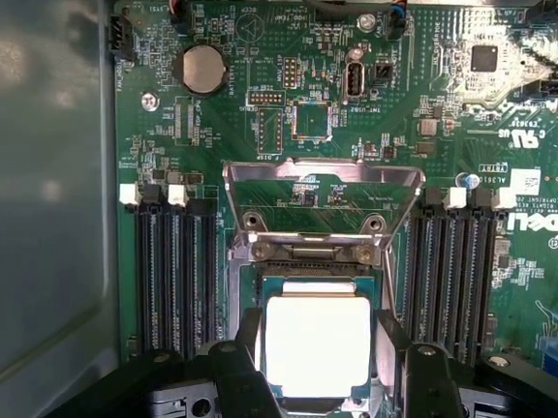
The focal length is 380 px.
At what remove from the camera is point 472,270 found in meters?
0.17

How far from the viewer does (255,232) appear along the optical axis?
169 millimetres

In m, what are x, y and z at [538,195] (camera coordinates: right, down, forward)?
(0.116, -0.006, 0.167)

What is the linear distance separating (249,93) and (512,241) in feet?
0.45

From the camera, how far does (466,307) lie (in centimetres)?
17.0

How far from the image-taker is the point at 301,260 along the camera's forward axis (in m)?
0.17

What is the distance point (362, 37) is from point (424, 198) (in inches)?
2.93

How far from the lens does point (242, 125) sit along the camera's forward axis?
17.0 centimetres

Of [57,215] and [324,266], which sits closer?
[57,215]

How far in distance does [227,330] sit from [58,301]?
7.2 centimetres

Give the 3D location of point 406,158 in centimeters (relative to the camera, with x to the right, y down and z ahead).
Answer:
(5.6, -2.3, 16.8)

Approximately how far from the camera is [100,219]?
16.8 cm

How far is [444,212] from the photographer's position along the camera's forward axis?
15.9 centimetres

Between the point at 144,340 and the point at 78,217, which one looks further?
the point at 144,340

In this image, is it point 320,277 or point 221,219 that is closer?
point 320,277

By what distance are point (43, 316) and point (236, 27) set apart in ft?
0.45

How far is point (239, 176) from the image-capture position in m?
0.12
